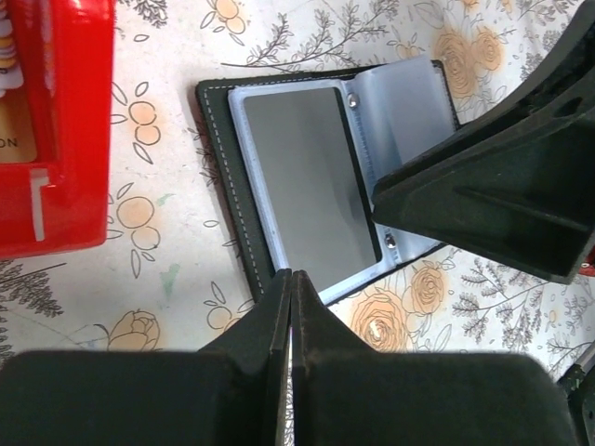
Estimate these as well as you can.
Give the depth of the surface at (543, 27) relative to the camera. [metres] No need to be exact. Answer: The camera is 0.32 meters from the surface at (543, 27).
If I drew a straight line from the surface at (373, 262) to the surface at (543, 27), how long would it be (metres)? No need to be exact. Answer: The distance is about 0.27 meters.
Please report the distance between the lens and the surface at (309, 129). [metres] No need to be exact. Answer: About 0.17 meters.
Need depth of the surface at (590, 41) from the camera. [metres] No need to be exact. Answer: Depth: 0.15 meters.
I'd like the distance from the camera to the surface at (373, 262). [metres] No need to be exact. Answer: That's 0.19 meters.
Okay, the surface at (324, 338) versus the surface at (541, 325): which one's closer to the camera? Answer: That's the surface at (324, 338).
